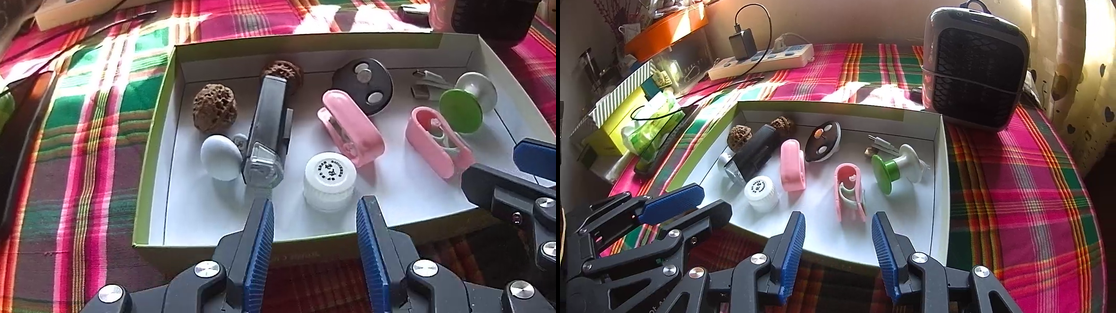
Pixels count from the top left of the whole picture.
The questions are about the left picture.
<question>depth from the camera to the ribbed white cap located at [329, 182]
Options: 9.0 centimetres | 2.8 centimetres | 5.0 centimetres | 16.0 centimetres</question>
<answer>16.0 centimetres</answer>
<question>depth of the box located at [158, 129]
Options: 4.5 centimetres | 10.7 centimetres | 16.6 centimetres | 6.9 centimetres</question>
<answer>16.6 centimetres</answer>
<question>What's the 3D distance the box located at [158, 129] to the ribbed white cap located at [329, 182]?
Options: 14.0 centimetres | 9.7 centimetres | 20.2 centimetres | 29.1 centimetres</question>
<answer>9.7 centimetres</answer>
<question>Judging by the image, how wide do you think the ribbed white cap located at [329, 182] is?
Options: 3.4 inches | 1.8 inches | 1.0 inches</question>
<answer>1.0 inches</answer>
